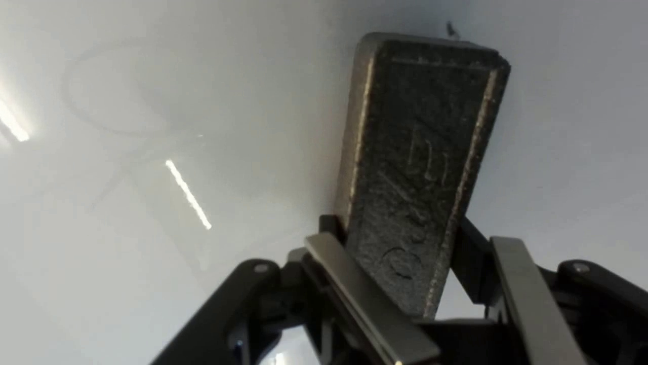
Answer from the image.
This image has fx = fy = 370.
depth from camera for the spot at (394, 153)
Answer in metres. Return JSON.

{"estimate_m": 0.132}

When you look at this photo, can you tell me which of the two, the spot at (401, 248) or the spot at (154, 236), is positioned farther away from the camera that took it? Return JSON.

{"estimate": "spot at (154, 236)"}

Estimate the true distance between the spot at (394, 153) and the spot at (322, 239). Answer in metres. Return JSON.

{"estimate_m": 0.040}

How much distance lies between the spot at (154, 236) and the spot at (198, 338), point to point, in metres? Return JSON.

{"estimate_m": 0.114}

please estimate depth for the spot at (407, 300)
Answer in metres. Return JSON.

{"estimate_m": 0.161}

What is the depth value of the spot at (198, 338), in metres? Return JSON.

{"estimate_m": 0.084}

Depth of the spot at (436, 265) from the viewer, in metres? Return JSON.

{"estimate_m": 0.155}

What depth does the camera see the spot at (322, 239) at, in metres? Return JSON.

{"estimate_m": 0.129}

